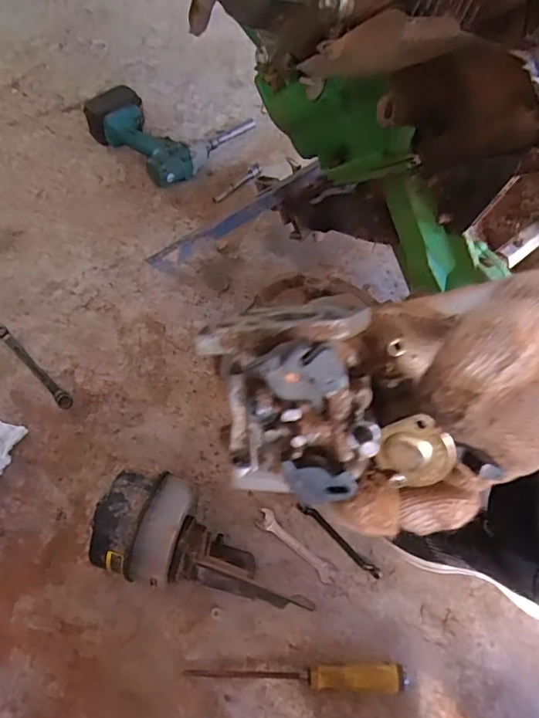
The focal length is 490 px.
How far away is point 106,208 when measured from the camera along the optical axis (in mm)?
962

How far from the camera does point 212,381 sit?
801 mm

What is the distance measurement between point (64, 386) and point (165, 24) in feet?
3.270

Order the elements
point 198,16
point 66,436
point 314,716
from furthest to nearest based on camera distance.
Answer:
point 66,436, point 198,16, point 314,716

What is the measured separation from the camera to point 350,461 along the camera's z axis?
0.534 feet

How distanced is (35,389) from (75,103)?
2.313ft

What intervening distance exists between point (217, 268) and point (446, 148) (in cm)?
56.9

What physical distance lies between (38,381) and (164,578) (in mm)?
397

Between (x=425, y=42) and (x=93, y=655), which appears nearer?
(x=425, y=42)

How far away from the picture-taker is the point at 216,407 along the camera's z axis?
30.32 inches

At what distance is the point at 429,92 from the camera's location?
37.3 centimetres

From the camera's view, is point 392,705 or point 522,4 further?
point 392,705

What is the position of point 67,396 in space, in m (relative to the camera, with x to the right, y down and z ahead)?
(-0.319, 0.059, 0.775)

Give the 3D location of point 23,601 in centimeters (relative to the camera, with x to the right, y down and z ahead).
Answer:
(-31.6, 31.1, 63.0)

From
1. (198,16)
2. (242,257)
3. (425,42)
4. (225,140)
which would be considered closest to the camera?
(425,42)

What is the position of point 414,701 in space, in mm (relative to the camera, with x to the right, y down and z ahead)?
(172, 407, 583)

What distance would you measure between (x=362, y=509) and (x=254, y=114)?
1.051 metres

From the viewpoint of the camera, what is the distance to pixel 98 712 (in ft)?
1.887

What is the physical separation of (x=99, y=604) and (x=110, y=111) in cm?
90.5

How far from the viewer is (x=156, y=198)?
0.983 meters

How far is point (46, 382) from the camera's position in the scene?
785mm

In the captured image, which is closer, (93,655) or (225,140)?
(93,655)

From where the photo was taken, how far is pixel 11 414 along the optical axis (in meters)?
0.760
